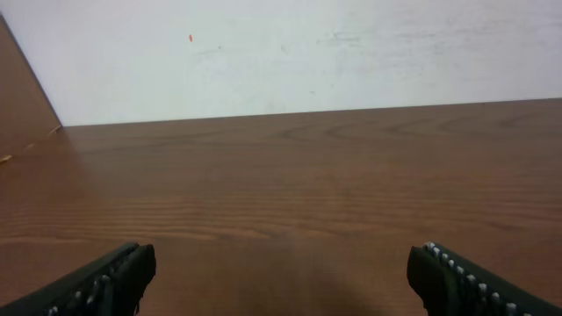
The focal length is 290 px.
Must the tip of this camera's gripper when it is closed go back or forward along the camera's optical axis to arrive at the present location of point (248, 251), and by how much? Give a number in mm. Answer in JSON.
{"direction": "forward", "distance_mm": 211}

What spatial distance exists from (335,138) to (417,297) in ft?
0.984

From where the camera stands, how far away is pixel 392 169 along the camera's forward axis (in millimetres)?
411

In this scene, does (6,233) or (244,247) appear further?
(6,233)

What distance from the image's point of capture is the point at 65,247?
13.06 inches

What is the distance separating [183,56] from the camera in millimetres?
552

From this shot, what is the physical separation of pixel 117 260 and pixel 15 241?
394 millimetres

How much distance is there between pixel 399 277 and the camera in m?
0.265

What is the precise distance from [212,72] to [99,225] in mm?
342

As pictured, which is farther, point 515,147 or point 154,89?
point 154,89

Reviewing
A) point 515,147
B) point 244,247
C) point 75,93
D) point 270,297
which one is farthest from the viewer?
point 75,93

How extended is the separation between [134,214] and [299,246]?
223 mm

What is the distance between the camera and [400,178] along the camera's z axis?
1.292ft

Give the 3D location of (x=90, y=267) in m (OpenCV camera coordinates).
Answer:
(-0.050, 0.028, 0.073)

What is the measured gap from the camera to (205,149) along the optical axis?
0.506 meters

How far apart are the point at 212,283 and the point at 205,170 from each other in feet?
0.678

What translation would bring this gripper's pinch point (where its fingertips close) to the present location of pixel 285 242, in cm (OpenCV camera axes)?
(0.4, 5.9, 21.8)

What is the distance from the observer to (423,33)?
0.515 meters

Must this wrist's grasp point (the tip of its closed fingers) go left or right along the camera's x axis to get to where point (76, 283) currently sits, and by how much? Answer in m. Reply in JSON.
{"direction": "left", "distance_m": 0.048}

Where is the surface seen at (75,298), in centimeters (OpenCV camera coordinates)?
(-4.8, 3.2, 6.5)

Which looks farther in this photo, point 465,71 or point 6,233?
point 465,71

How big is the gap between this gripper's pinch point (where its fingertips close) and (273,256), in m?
0.215

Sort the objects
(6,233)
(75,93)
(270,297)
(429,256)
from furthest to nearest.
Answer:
(75,93) → (6,233) → (270,297) → (429,256)

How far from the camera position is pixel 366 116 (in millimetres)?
570

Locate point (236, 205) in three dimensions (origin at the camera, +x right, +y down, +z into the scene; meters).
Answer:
(-0.061, 0.062, 0.372)

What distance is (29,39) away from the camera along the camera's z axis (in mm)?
546

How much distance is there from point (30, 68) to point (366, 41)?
669 mm
